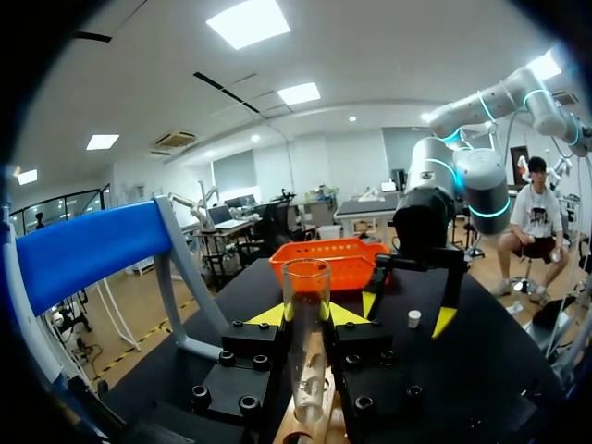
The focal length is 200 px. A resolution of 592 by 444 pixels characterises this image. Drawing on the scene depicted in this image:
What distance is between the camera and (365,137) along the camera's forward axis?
14.849ft

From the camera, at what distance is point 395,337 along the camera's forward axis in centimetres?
26.5

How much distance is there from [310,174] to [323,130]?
120.7 centimetres

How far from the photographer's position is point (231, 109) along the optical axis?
270.5cm

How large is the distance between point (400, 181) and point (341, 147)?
173.9 centimetres

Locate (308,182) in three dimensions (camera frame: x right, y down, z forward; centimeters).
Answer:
(6.3, -128.2, 502.5)

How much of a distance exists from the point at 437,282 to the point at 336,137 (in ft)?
16.42

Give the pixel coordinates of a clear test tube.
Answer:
(305,343)

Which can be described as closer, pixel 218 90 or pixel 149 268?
pixel 218 90

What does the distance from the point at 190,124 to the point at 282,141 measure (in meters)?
2.68

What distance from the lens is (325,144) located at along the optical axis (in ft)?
15.55

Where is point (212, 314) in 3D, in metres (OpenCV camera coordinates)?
(-0.126, 0.110, 0.226)

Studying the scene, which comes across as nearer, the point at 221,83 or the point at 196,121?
the point at 221,83

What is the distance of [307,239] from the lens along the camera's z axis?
2105 millimetres

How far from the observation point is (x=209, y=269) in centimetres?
255.5

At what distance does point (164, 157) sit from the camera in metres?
3.79

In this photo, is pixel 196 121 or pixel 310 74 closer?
pixel 310 74

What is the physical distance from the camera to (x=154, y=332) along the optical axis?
128.6 cm
